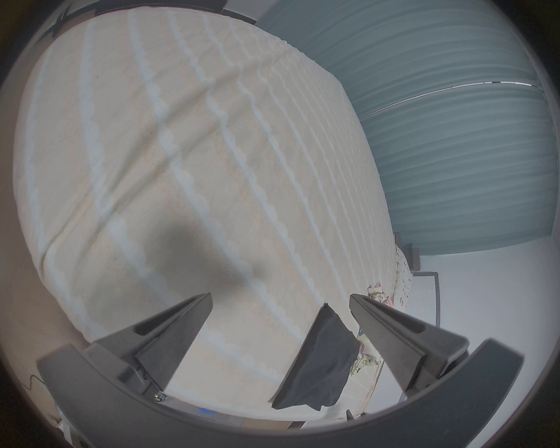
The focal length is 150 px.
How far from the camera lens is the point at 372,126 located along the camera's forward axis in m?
1.079

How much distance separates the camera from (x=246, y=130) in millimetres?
189

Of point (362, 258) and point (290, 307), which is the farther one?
point (362, 258)

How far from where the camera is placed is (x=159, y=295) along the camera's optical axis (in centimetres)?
10.2

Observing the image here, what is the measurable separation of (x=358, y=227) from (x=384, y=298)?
35.1 centimetres

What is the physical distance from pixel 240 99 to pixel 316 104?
0.999 feet

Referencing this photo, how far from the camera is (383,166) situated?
4.017 feet

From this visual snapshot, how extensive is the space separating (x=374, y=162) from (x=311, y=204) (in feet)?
3.488

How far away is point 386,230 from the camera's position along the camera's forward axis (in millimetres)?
901

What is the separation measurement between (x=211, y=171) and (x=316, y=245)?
20.9 cm

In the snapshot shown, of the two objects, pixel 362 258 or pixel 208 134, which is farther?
pixel 362 258

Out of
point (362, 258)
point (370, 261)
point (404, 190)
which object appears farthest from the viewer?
point (404, 190)

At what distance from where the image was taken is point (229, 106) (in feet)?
0.558

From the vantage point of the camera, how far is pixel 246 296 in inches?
6.39

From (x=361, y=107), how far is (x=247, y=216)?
5.044ft

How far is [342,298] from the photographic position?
0.331 metres

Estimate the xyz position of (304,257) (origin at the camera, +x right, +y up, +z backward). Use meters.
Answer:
(0.042, -0.055, -0.243)

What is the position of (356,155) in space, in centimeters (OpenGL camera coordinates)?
(33.6, 29.4, -57.7)

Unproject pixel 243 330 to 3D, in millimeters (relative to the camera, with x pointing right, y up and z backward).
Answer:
(-41, -124, -152)

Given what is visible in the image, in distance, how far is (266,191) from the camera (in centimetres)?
20.3

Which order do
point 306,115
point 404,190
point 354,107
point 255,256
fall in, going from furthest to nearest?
point 404,190
point 354,107
point 306,115
point 255,256

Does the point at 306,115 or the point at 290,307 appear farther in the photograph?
the point at 306,115

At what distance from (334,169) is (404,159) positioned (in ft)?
4.261
